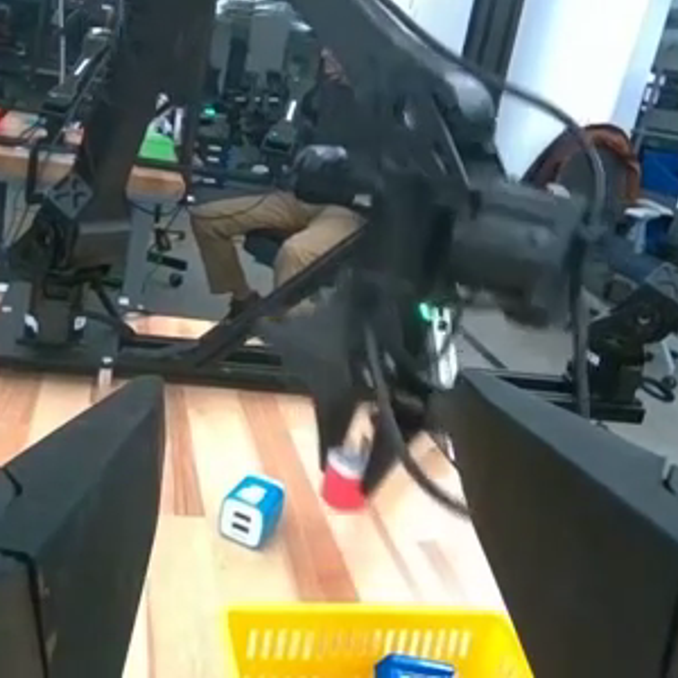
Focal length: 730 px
Give your best guess for how wide the blue block at 254,500 is. I'd estimate 0.038 meters.
From the camera, how far is the blue block at 254,500? Around 0.489 meters.
